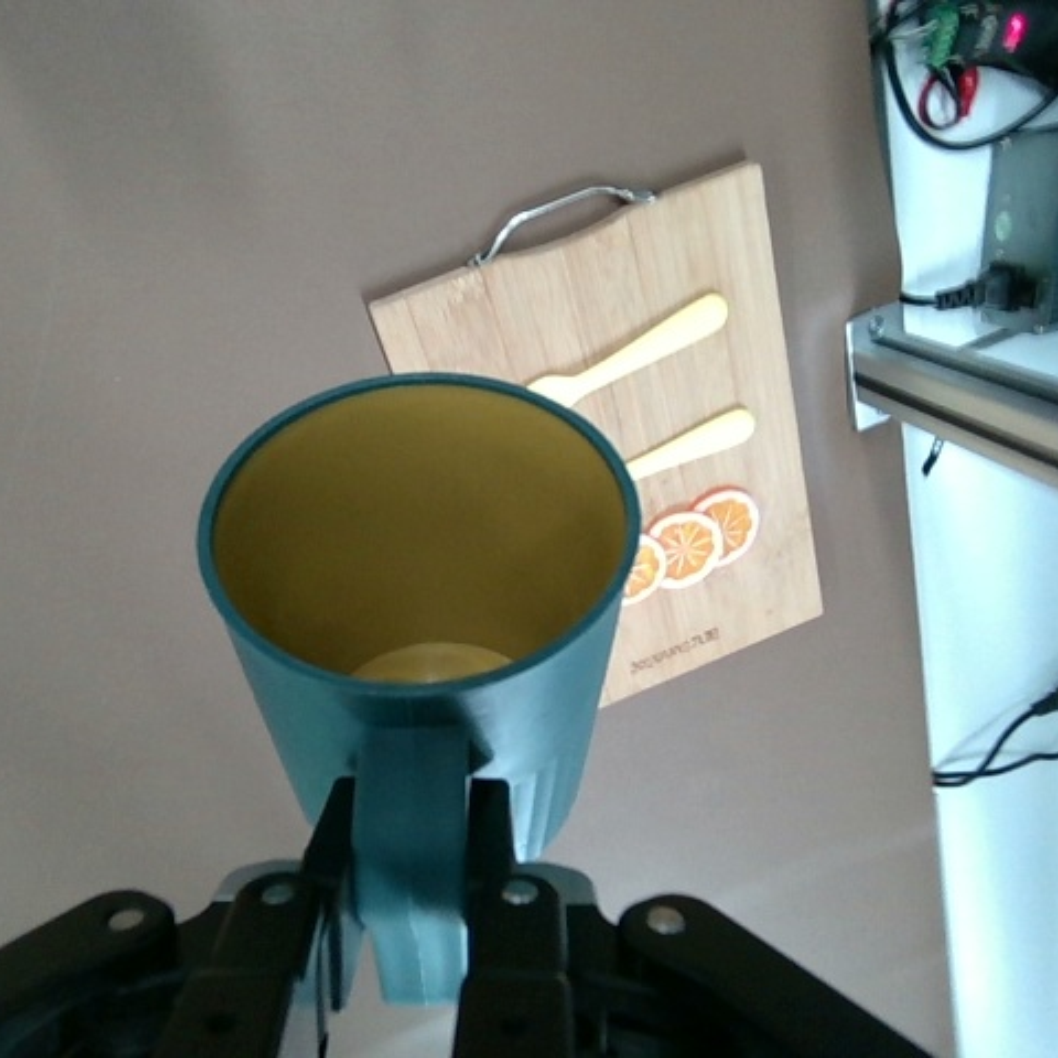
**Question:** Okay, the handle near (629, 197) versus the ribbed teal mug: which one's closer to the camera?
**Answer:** ribbed teal mug

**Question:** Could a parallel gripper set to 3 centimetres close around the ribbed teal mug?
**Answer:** no

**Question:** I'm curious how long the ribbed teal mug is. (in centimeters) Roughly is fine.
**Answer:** 10

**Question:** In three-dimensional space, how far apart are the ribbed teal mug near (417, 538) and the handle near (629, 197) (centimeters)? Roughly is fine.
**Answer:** 36

